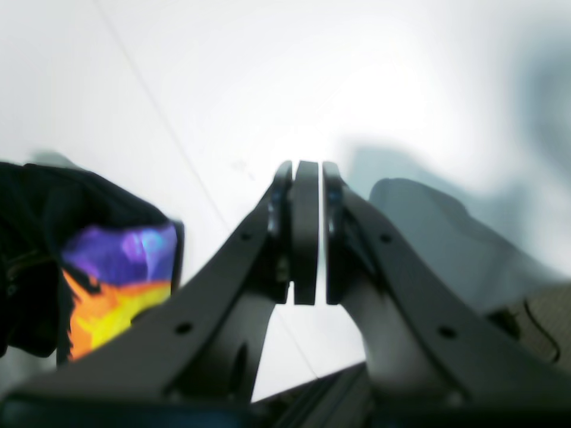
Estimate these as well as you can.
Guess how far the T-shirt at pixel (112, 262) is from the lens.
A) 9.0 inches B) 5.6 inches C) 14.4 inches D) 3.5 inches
A) 9.0 inches
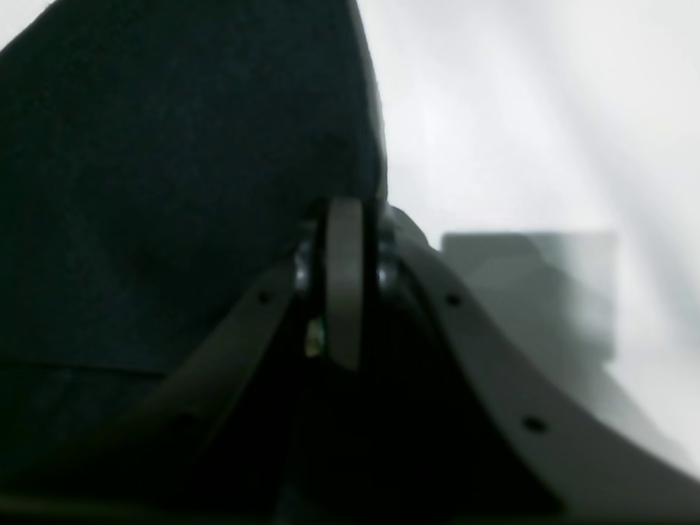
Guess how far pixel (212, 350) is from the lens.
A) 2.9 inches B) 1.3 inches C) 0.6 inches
A) 2.9 inches
